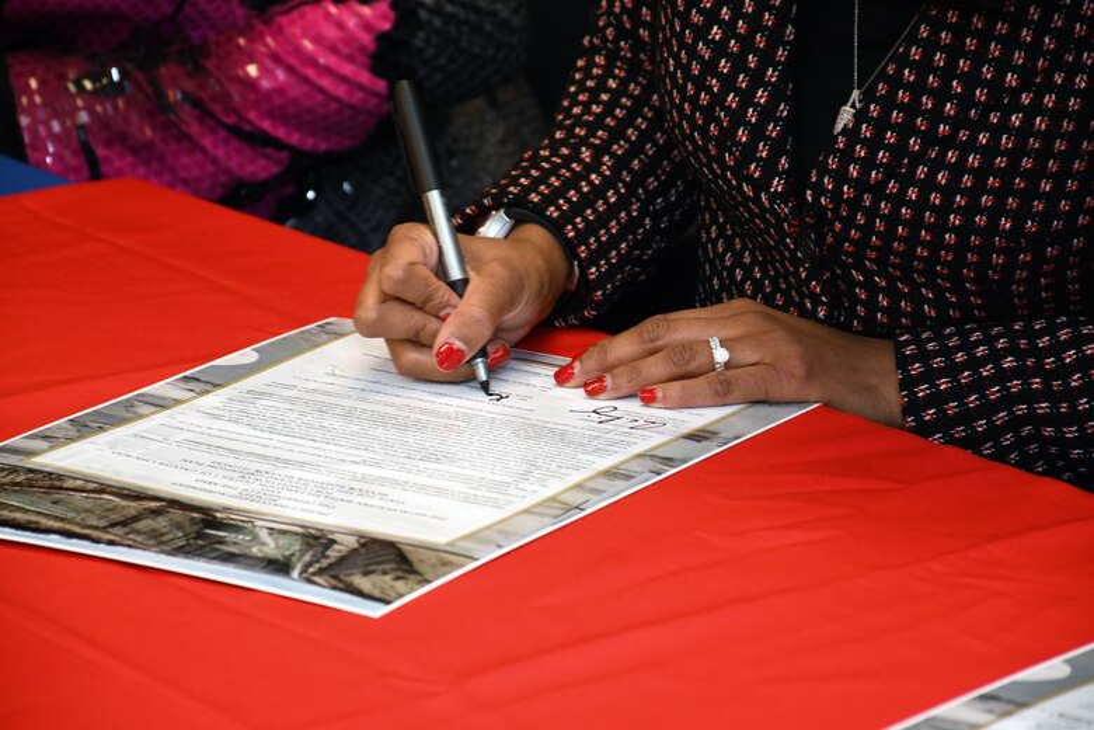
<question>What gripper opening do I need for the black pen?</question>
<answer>About 1.0cm.</answer>
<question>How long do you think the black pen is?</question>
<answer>About 15.2cm.</answer>
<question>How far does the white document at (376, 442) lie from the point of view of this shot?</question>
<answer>About 77.4cm.</answer>
